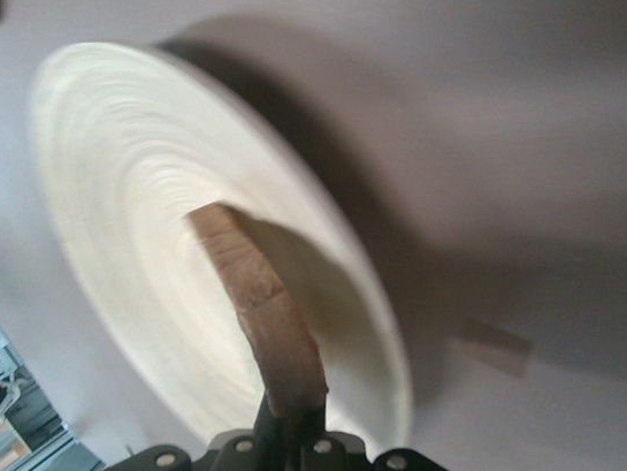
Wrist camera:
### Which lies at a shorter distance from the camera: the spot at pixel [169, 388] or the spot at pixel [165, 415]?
the spot at pixel [169, 388]

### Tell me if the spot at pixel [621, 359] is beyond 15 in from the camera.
no

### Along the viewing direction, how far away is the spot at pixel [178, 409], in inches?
14.5 in

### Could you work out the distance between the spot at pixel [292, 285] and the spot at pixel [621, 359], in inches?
5.6 in

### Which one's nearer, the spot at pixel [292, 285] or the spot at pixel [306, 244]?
the spot at pixel [306, 244]

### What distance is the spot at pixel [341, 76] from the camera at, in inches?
7.0 in

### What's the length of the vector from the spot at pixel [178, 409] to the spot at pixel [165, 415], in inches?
9.5 in

